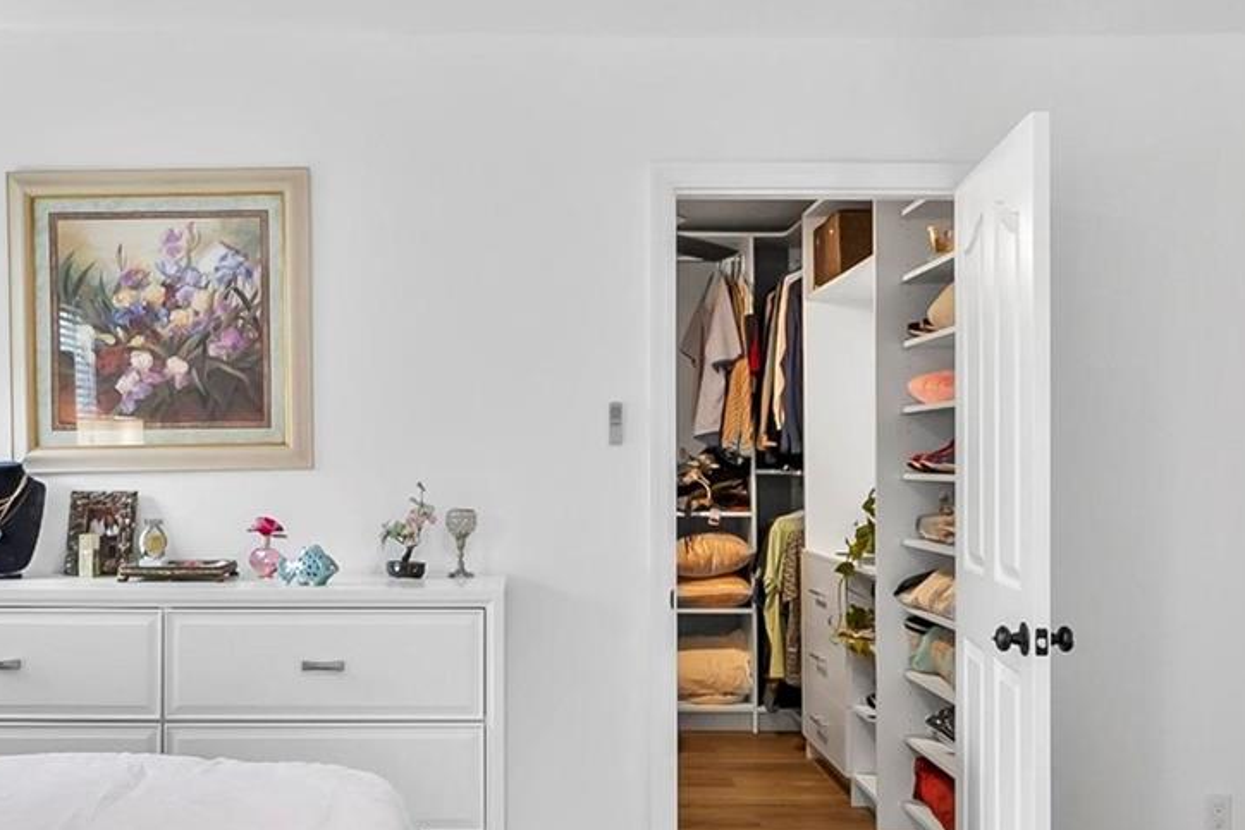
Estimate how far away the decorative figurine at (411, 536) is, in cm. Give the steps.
Edges: (423, 484), (402, 580)
Real span ≈ 25.8 cm
Span in pixels = √((423 − 402)² + (580 − 484)²) = 98 px
Focal length ≈ 1220 px
Distance from the camera = focal length × real span ÷ span in pixels = 1220 × 25.8 ÷ 98 = 321.2 cm
